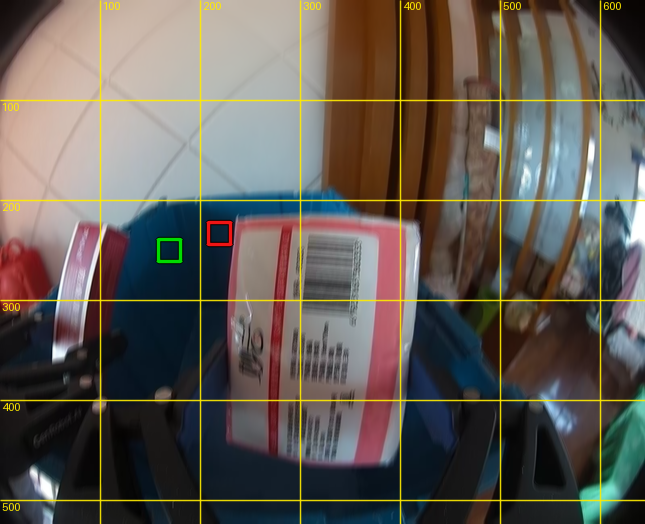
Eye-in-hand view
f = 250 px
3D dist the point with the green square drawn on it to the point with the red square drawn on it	12 cm
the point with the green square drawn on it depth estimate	46 cm
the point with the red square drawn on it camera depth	52 cm
